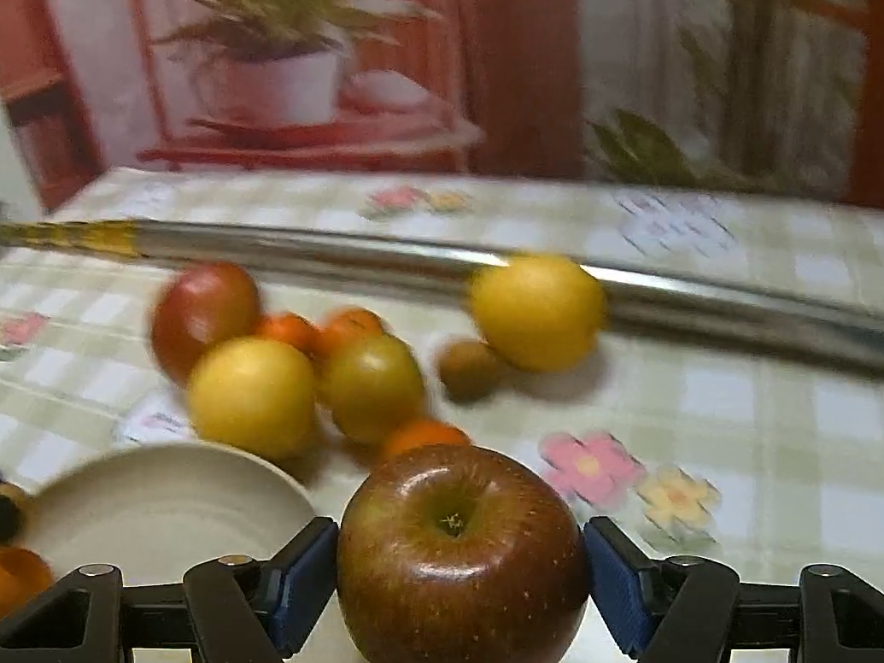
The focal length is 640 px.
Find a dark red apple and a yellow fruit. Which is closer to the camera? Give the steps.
Dark red apple: at (465, 576), depth: about 11.7 cm
Yellow fruit: at (535, 310), depth: about 27.1 cm
Depths: 11.7 < 27.1
Closer: dark red apple
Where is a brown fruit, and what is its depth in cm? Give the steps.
Pixel: (470, 367)
Endpoints: (458, 340), (482, 398)
Size in pixels = sqrt((482 - 458)^2 + (398 - 340)^2) = 63 px
Actual size: about 3.0 cm
Distance from the camera = focal length * actual size / size in pixels = 640 * 3.0 / 63 = 30.5 cm
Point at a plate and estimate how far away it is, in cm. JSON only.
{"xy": [156, 510], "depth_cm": 25.4}
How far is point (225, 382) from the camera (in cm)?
25.5
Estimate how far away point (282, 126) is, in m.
0.68
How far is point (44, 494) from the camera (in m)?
0.24
